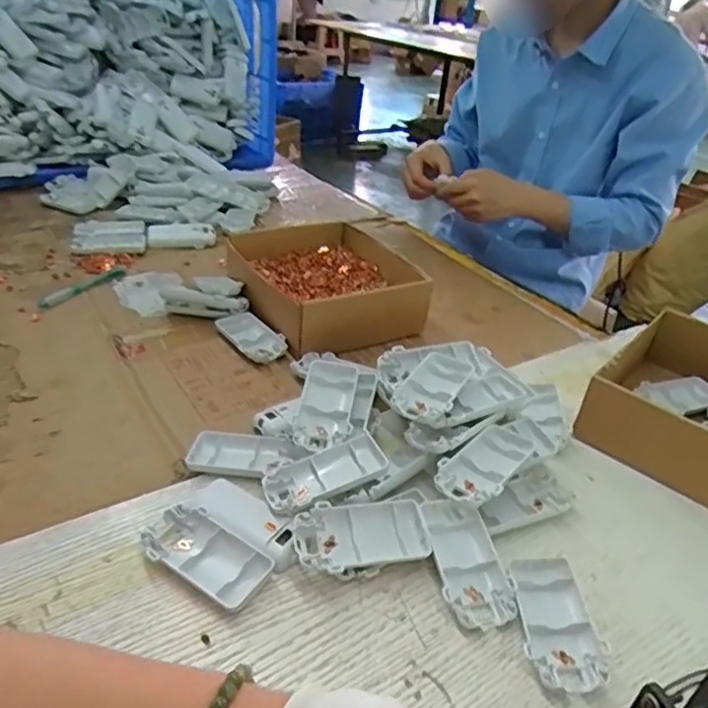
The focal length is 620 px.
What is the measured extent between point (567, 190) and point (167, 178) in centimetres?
67.5

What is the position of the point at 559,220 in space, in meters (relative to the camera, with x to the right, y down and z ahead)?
(0.327, -0.213, 0.983)

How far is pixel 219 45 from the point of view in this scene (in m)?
1.18

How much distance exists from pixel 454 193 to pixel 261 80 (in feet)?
1.53

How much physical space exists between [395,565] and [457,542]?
4.8cm

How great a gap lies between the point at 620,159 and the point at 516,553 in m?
0.77

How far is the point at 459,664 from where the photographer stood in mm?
391

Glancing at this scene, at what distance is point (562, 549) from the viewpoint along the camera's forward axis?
18.36 inches

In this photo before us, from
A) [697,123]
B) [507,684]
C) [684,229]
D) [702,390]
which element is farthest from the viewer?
[684,229]

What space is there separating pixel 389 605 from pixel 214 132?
101.4cm

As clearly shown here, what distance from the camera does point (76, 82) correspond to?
1.05 m

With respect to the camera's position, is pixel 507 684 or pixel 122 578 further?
pixel 122 578

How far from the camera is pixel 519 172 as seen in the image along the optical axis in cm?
112.7

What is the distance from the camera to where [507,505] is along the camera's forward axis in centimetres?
49.7

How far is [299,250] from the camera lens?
83.4cm

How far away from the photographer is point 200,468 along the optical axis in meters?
0.51

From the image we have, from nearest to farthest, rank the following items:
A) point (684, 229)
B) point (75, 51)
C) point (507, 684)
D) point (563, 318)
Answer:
point (507, 684), point (563, 318), point (75, 51), point (684, 229)

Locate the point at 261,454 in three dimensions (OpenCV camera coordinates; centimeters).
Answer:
(-7.9, 8.6, 53.0)

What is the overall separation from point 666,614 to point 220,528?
12.61 inches

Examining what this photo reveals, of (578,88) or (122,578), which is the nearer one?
(122,578)

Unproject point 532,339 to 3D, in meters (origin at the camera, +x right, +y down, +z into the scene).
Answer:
(0.227, -0.018, 0.785)

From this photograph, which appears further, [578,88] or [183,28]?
[183,28]

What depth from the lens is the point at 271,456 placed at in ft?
1.74
